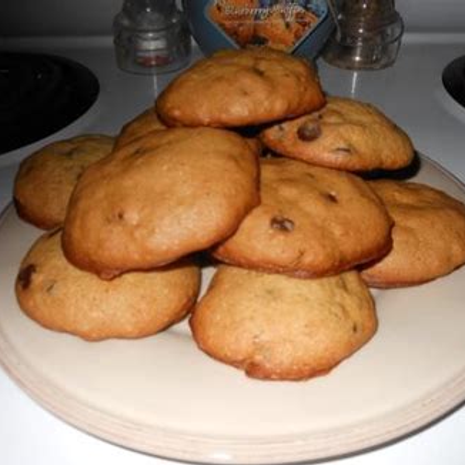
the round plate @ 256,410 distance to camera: 32.1 cm
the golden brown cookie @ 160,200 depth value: 34.9 cm
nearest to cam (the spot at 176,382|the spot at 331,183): the spot at 176,382
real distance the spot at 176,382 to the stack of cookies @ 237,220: 7.8 cm
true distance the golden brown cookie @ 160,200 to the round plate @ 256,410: 10.4 cm
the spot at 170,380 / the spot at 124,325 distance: 3.8 cm
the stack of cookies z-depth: 34.9 cm
